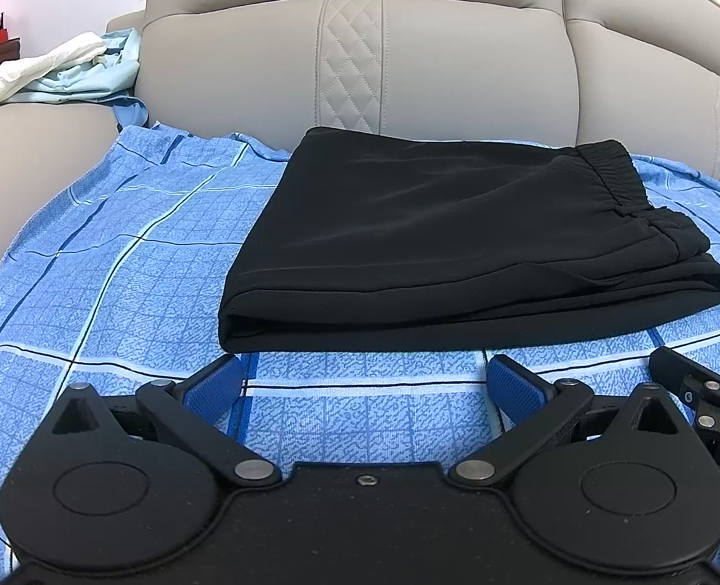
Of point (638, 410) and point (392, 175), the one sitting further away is point (392, 175).
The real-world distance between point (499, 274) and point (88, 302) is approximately 10 inches.
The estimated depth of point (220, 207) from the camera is 11 inches.
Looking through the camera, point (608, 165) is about 10 inches away.
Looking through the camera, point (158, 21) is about 17 inches away.
